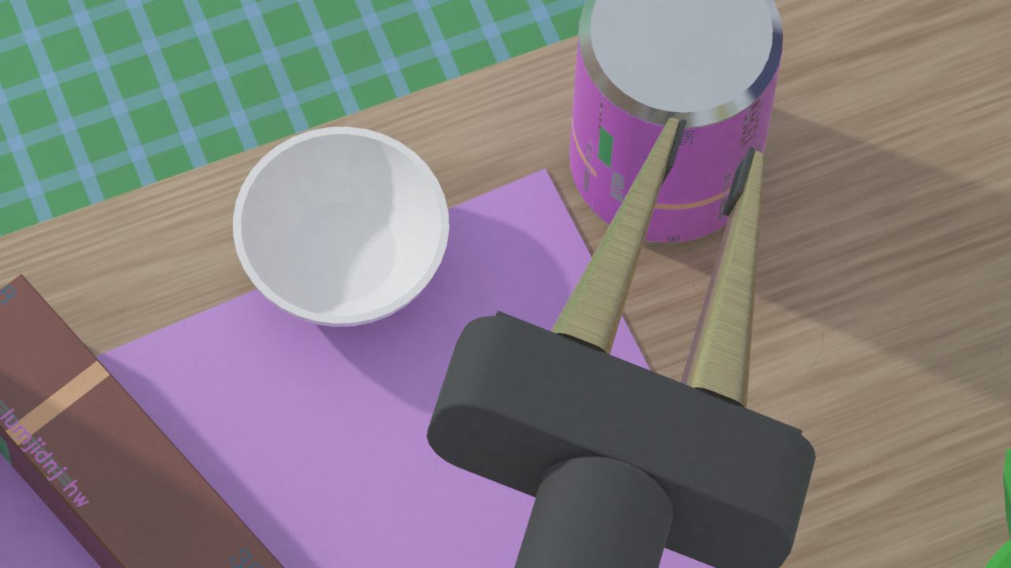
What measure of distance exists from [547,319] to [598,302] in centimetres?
20.0

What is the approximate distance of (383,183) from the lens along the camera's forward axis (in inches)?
64.34

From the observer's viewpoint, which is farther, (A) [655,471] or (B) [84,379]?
(B) [84,379]

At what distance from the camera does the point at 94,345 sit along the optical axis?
1.620 meters

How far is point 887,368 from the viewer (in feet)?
5.323

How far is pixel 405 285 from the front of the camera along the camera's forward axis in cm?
161.8

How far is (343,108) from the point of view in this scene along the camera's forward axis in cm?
257.2

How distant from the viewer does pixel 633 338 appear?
1623mm

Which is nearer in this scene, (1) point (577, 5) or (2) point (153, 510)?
(2) point (153, 510)

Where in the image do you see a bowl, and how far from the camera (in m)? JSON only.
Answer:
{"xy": [340, 226], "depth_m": 1.635}

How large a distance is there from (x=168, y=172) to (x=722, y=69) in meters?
1.042

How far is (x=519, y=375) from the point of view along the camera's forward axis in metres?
1.393

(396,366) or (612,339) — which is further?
(396,366)

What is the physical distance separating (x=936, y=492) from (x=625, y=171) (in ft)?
0.548

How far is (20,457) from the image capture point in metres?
1.571

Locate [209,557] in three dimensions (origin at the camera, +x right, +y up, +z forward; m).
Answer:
(-0.106, -0.098, 1.548)

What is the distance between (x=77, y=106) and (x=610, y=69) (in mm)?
1063

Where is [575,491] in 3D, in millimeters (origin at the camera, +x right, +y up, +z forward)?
(22, -67, 1377)
